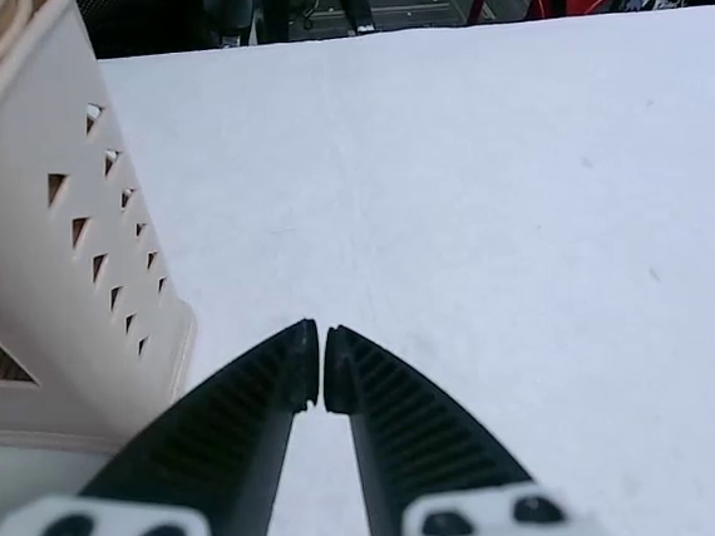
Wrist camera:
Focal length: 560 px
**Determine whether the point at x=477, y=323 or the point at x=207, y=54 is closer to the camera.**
the point at x=477, y=323

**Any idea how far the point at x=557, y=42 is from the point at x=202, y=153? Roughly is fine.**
about 26 centimeters

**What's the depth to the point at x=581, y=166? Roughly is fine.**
about 32 centimeters

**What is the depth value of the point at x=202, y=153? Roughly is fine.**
about 32 centimeters

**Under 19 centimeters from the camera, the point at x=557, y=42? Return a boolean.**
false

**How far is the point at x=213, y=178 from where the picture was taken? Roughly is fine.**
about 31 centimeters

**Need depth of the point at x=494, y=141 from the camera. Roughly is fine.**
about 33 centimeters

